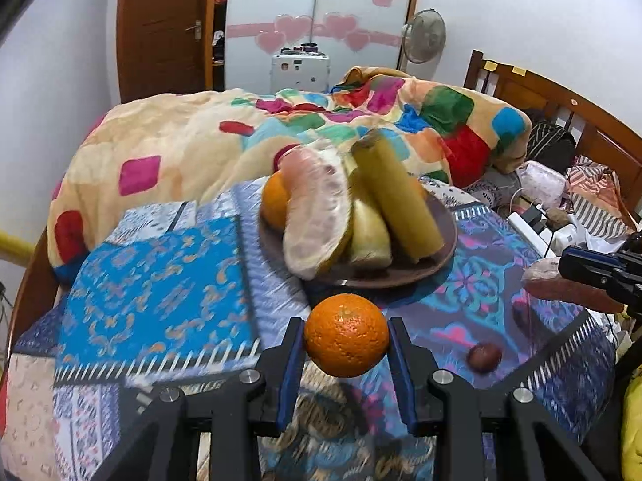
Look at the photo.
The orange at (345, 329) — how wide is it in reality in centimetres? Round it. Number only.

3

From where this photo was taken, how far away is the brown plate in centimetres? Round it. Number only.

22

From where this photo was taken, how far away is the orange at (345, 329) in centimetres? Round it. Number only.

10

